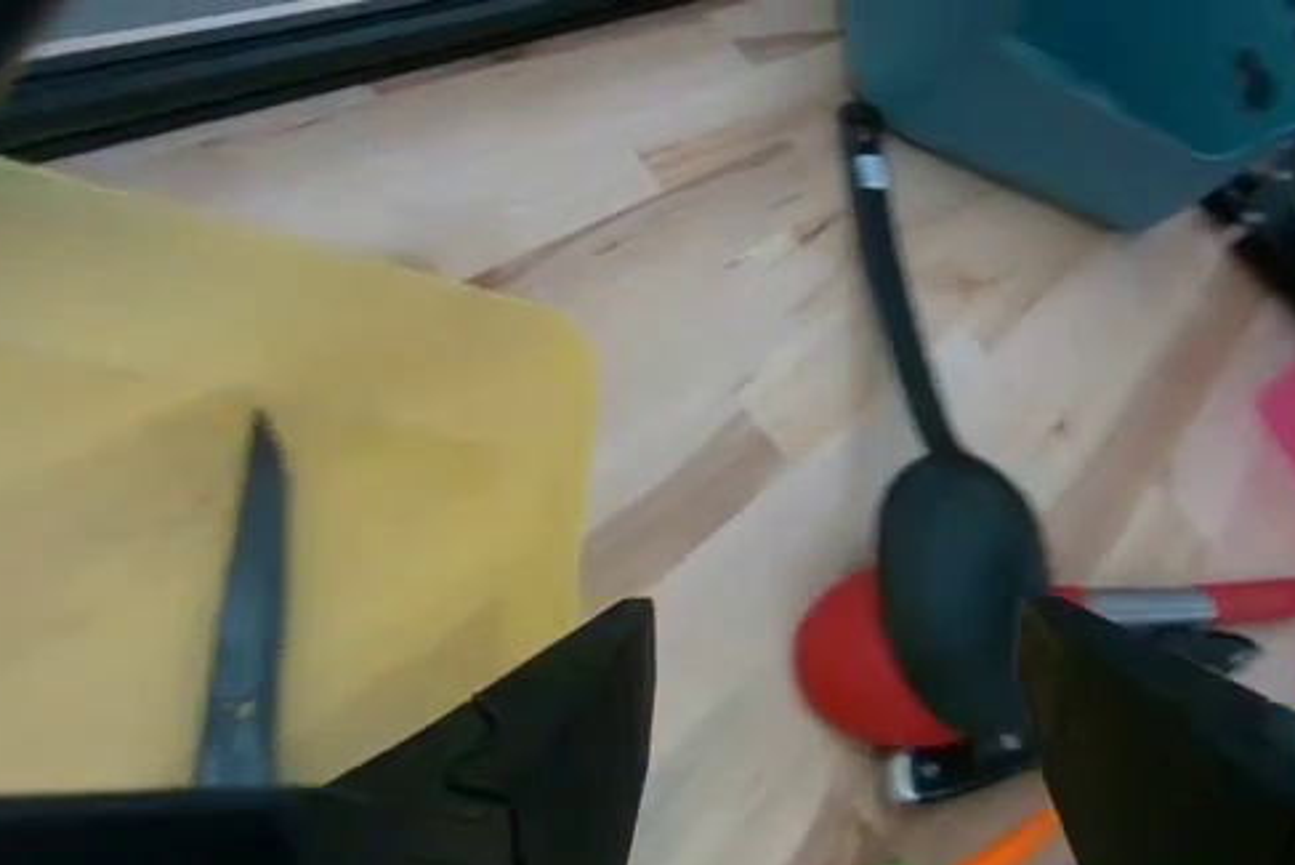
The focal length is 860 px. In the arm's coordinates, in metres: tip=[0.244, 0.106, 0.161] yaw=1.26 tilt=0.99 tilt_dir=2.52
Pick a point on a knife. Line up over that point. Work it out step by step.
Knife: at (245, 618)
Going straight down, the gripper lands at: (544, 858)
Error right in the image ~ -0.091 m
Error up in the image ~ 0.052 m
Image right, in the arm's axes = (cos(yaw), sin(yaw)) = (cos(1.26), sin(1.26)) = (0.306, 0.952)
Image up, in the arm's axes = (-sin(yaw), cos(yaw)) = (-0.952, 0.306)
Move = error right * image right + error up * image up = -0.091 * (0.306, 0.952) + 0.052 * (-0.952, 0.306) = (-0.077, -0.071) m
New position = tip + move = (0.244, 0.106) + (-0.077, -0.071) = (0.167, 0.035) m
Distance to move = sqrt((-0.077)**2 + (-0.071)**2) = 0.105 m
Already lined up (within 0.02 m)? 0.105 >= 0.02, so no
